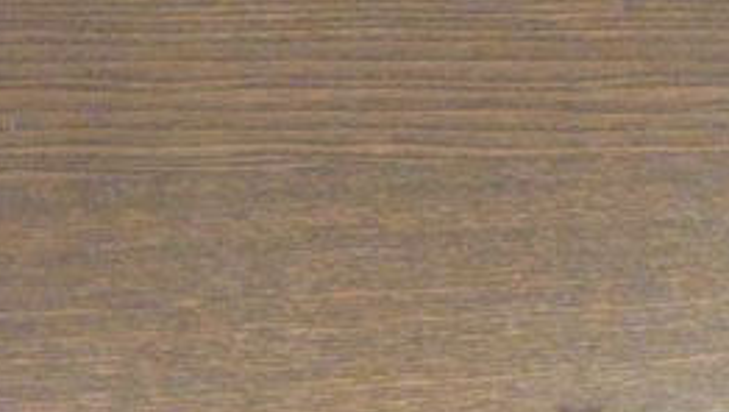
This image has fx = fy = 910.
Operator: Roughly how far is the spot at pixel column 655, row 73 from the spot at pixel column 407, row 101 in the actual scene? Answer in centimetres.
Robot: 9.0 cm.
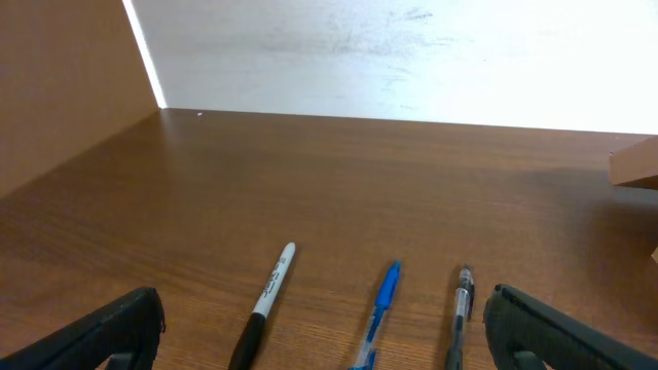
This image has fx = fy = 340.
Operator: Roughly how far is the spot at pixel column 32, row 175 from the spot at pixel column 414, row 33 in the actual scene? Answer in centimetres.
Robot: 60.7 cm.
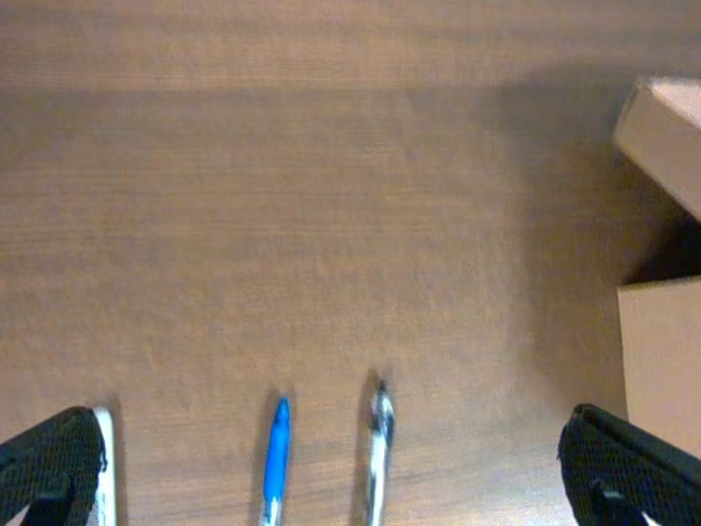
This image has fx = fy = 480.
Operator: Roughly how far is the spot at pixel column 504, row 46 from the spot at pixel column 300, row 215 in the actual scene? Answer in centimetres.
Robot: 19.9 cm.
